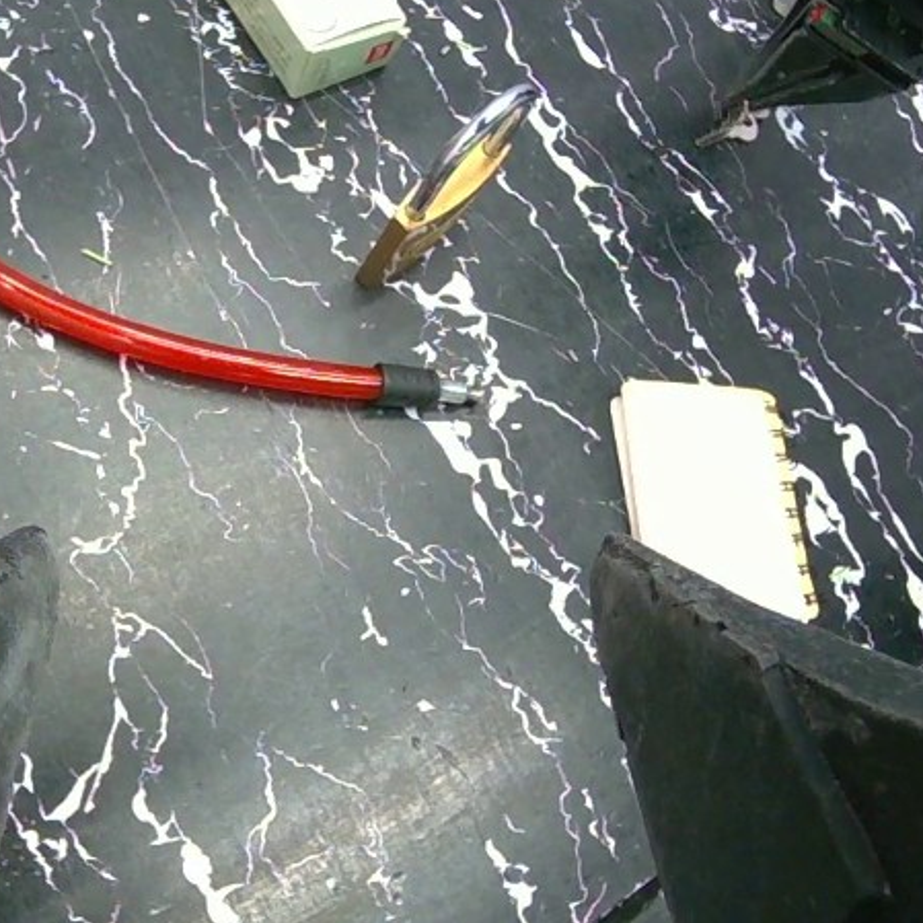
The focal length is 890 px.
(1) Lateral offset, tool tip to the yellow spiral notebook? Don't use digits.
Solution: Right sixteen centimetres
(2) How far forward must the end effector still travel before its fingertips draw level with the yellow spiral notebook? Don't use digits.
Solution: Fourteen centimetres
